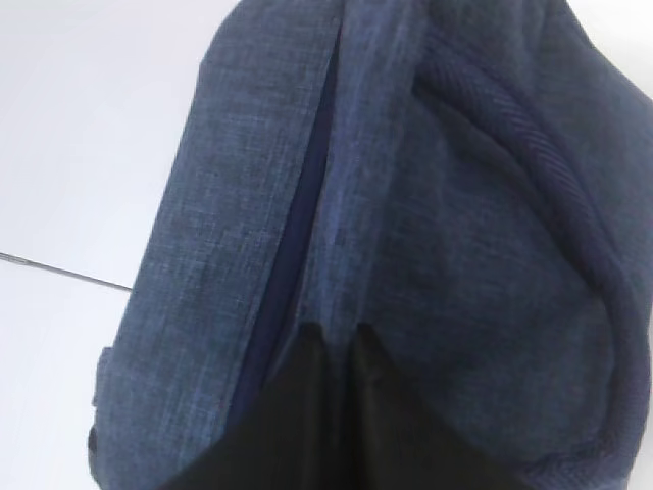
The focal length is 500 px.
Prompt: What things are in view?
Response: A blue fabric item that looks like a bag, a white surface with a thin dark line, dark gripper fingers

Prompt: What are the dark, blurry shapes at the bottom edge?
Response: The gripper's fingers

Prompt: Distance, the point at column 456, row 329 to the spot at column 297, row 224? A rough figure will do.
Response: That's roughly 0.05 m.

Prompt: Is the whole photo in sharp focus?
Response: No, it is somewhat soft, and the dark gripper at the bottom is blurry.

